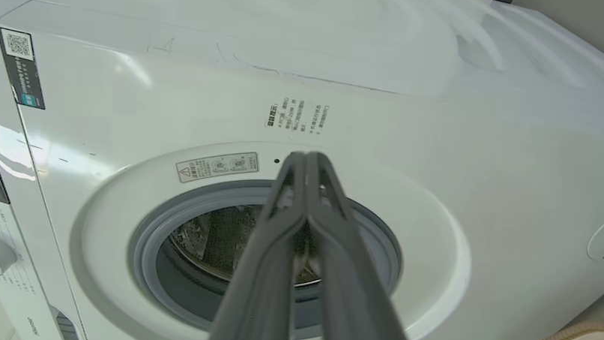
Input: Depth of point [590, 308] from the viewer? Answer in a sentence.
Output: The camera is separated from point [590, 308] by 54.4 cm.
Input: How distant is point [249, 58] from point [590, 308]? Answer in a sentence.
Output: Between point [590, 308] and point [249, 58], the distance is 60.7 cm.
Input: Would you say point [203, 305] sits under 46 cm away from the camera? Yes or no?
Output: No
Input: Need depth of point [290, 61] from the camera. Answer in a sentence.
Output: In this image, the depth of point [290, 61] is roughly 29.8 cm.
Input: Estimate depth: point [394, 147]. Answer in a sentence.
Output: The camera is separated from point [394, 147] by 32.8 cm.
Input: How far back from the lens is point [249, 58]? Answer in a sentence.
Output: Point [249, 58] appears at a camera distance of 28.7 cm.
